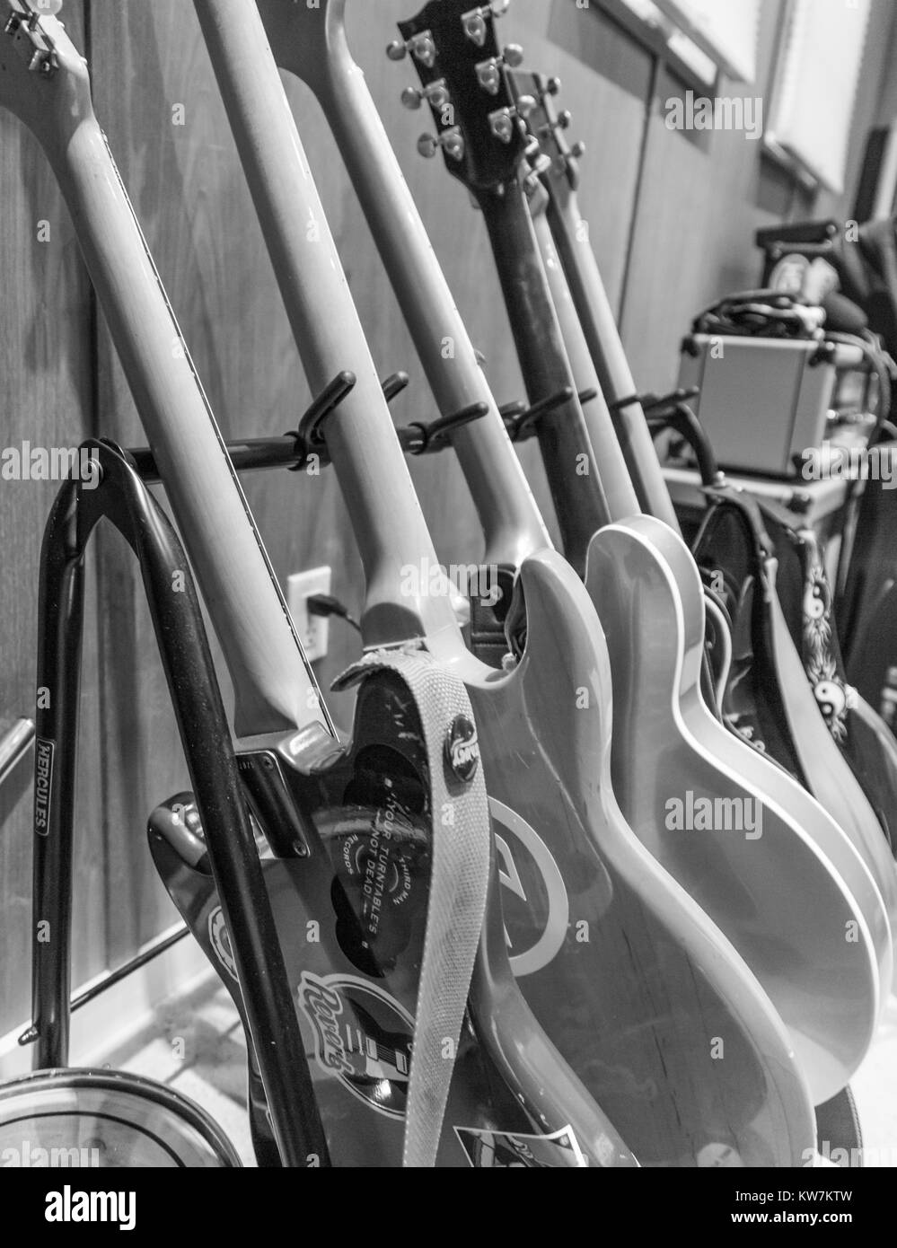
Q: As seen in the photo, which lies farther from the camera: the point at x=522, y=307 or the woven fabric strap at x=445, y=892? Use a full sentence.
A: Looking at the point at x=522, y=307 and the woven fabric strap at x=445, y=892, the one further back is the point at x=522, y=307.
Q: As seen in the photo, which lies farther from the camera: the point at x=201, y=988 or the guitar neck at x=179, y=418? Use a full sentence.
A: Looking at the point at x=201, y=988 and the guitar neck at x=179, y=418, the one further back is the point at x=201, y=988.
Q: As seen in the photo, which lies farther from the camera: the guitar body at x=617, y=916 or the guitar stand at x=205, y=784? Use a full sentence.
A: Looking at the guitar body at x=617, y=916 and the guitar stand at x=205, y=784, the one further back is the guitar body.
